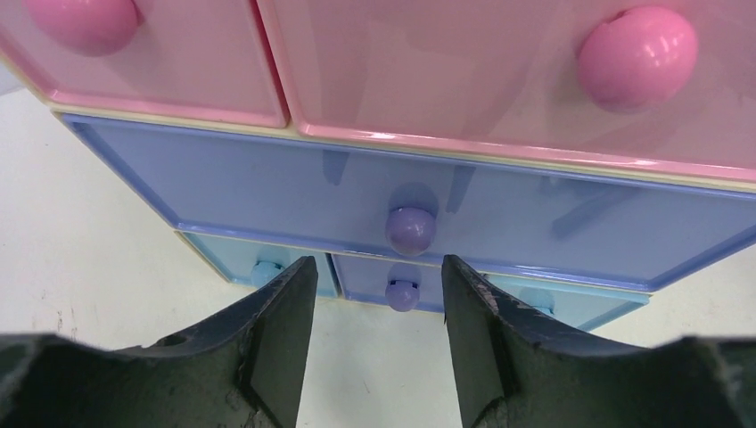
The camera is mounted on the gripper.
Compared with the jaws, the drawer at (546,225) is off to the right.
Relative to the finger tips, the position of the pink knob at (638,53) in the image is higher.
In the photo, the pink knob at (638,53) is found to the right of the gripper.
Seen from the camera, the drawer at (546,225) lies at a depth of 13.7 cm.
